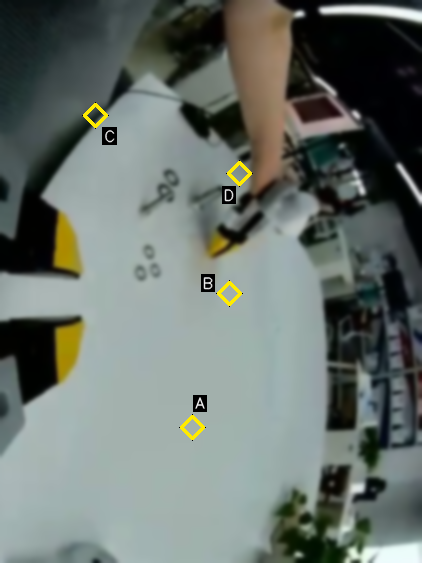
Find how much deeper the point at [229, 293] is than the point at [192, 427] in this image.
16.4 cm
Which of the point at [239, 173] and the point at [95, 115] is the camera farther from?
The point at [239, 173]
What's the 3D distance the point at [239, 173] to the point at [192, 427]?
66.6 cm
